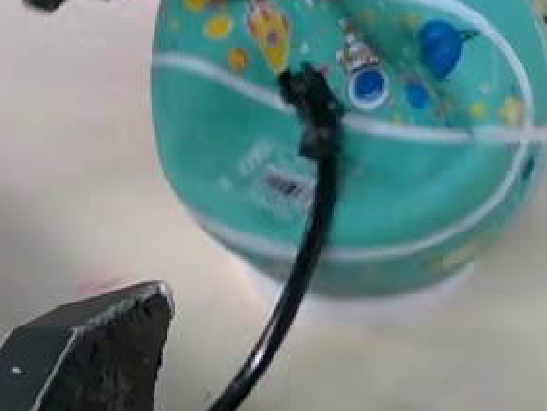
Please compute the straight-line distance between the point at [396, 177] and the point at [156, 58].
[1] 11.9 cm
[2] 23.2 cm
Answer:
1
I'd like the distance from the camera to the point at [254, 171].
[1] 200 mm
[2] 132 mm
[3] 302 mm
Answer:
3
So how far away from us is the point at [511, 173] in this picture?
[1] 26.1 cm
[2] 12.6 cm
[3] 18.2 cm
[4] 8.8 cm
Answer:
1
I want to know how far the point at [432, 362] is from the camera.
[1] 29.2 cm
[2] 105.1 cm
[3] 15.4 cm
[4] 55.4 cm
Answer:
1
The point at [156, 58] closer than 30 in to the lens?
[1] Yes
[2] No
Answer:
1
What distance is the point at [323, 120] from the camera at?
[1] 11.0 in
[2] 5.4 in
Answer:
1
